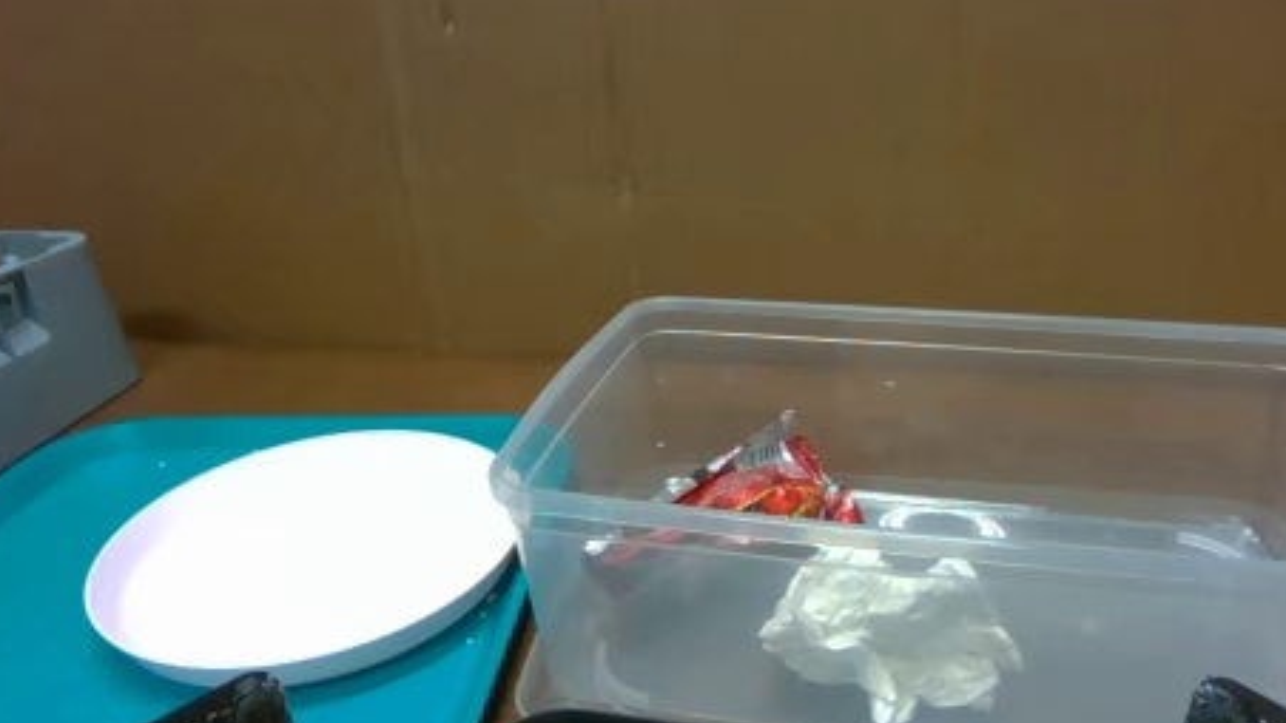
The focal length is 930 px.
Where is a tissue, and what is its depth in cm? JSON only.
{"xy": [897, 633], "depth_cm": 29.6}
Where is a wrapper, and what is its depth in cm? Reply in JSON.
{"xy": [755, 473], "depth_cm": 41.5}
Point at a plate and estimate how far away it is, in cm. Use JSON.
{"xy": [300, 553], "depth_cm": 43.1}
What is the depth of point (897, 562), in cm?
27.8
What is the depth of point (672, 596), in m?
0.306
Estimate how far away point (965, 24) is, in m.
0.526
